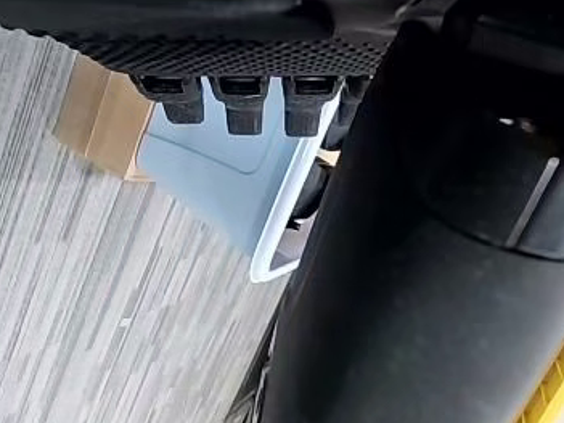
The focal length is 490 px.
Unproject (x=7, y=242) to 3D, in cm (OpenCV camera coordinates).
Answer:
(-47.4, 5.3, 86.1)

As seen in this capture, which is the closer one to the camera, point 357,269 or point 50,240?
point 357,269

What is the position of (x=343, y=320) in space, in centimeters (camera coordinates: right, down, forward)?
(0.8, 1.4, 6.5)

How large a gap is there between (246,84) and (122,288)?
1.223 meters

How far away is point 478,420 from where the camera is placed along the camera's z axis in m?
0.068

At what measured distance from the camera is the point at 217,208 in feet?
2.280

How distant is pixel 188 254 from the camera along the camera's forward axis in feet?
4.960

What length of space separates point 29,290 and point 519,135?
106.4 cm

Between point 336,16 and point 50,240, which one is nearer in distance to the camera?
point 336,16

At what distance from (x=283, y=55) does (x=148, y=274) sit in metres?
1.334

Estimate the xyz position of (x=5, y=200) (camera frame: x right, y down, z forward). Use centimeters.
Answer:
(-45.3, -1.8, 81.3)

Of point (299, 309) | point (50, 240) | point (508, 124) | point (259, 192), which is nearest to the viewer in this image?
point (508, 124)

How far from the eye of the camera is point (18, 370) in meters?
1.068

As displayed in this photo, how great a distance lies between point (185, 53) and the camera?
0.291ft

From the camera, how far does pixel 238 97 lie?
15.1 centimetres

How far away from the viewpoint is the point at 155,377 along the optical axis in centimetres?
172.2

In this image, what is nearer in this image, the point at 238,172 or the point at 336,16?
the point at 336,16

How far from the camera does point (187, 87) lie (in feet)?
0.447

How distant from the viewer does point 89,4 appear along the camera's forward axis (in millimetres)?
59

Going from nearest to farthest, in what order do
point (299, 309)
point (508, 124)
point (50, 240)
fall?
point (508, 124), point (299, 309), point (50, 240)

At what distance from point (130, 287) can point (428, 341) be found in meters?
1.325

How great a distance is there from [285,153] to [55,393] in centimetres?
96.7

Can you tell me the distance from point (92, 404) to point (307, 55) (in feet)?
5.081
